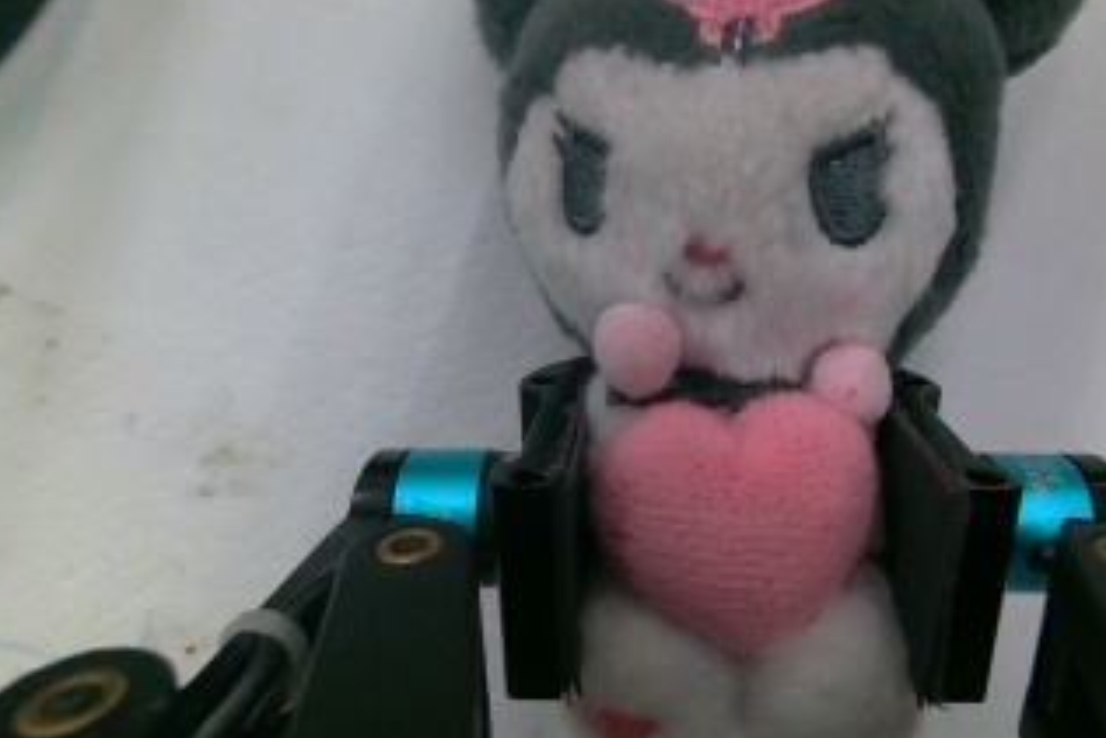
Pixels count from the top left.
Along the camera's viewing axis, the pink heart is 7 centimeters out.
